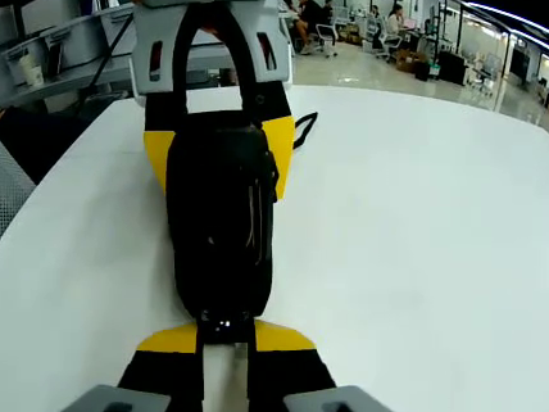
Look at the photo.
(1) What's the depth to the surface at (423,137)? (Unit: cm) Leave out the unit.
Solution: 31.0
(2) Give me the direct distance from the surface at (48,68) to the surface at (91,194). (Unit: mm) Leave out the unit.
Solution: 1267
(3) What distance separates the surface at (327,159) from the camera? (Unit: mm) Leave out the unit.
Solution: 254
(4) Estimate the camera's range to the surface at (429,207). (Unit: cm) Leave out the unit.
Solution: 21.1
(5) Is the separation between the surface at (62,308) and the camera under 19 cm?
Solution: yes
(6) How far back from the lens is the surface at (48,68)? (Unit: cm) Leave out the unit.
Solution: 83.0
